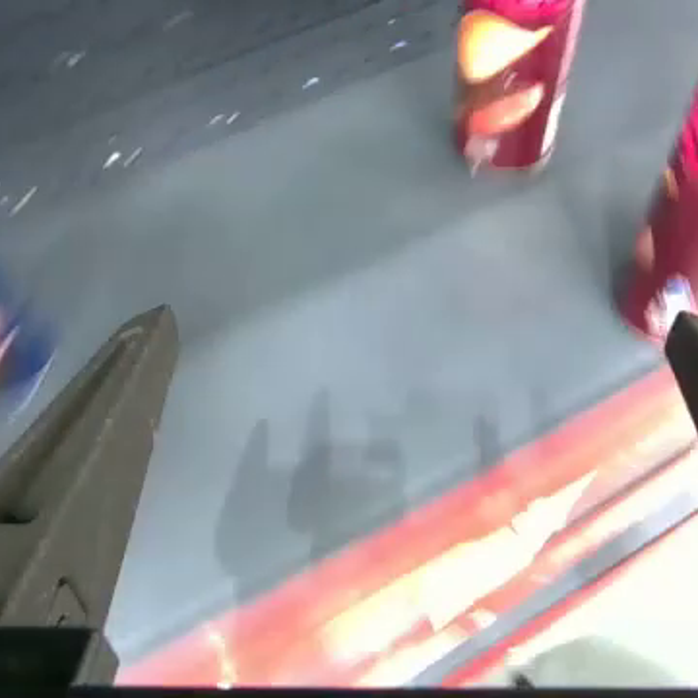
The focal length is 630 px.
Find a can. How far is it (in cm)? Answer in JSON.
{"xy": [516, 31], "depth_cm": 32.4}
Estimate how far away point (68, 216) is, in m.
0.411
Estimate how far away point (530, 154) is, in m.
0.391
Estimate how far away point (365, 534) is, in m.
0.286
